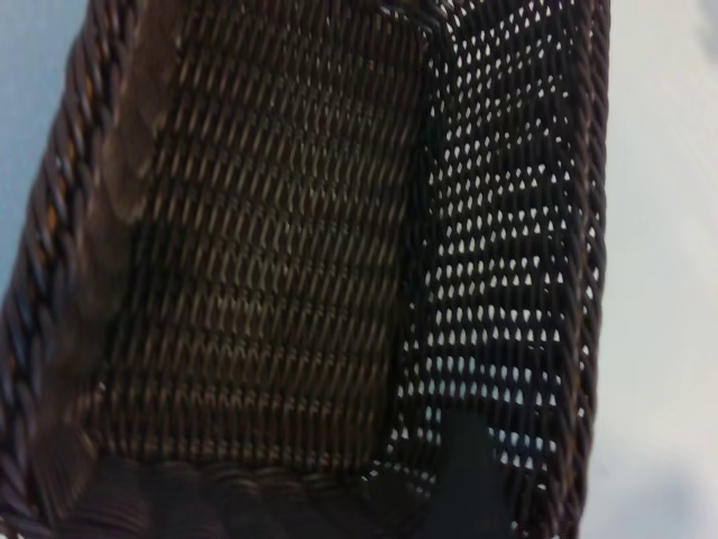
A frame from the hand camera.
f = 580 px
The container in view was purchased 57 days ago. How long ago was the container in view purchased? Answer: 57 days ago
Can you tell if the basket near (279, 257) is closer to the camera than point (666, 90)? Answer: yes
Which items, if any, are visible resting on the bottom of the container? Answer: None; it appears empty
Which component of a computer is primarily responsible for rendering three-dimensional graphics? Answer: The graphics processing unit
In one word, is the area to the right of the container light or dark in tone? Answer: Light
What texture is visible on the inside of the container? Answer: The inside has a woven, wicker-like texture with ridged rows.
